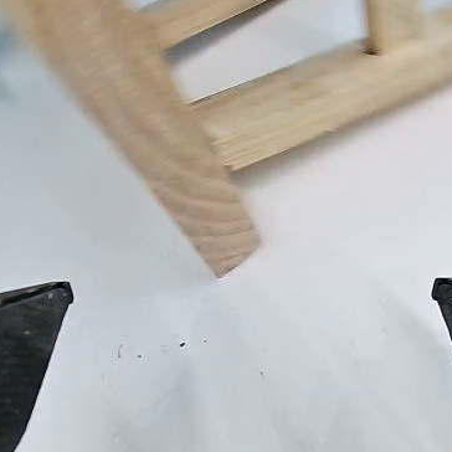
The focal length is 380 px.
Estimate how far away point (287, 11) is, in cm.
27.8
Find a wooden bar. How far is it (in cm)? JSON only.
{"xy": [70, 11], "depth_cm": 8.4}
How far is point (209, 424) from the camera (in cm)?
12.5
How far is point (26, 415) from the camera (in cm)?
7.8
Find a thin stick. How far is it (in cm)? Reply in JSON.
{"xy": [384, 20], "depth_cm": 16.0}
